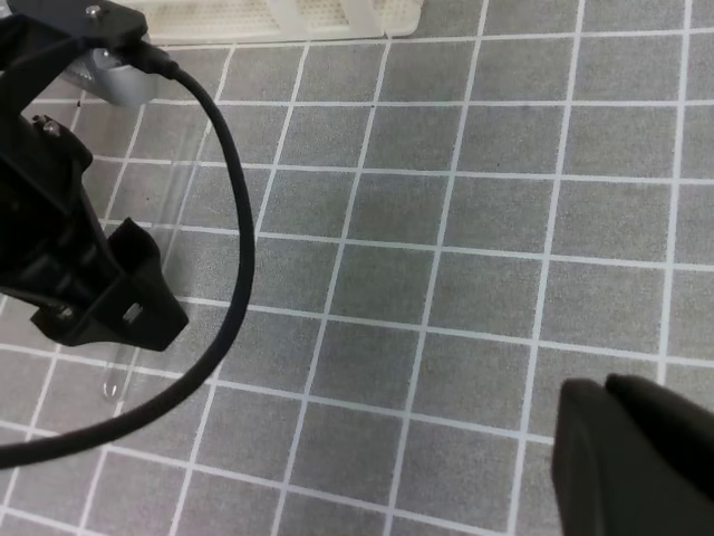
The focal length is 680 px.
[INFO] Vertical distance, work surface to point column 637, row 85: 0.0cm.
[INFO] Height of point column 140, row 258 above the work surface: 4.9cm.
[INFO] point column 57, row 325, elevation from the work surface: 7.0cm.
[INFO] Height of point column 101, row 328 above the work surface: 5.9cm.
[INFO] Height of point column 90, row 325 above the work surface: 6.5cm.
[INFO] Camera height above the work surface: 28.4cm.
